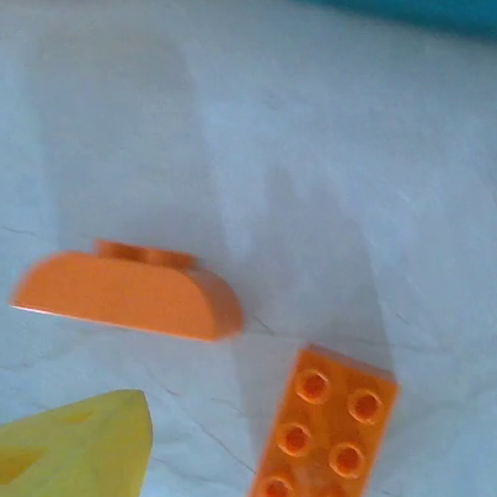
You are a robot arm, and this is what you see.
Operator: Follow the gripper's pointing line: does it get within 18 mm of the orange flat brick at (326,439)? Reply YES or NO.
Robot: NO
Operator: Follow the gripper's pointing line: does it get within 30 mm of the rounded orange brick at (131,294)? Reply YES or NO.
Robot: NO
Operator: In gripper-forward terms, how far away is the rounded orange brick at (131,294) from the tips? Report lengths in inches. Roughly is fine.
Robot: 2 in or so.
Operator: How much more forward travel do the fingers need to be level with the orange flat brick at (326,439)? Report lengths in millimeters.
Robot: 31 mm ahead.
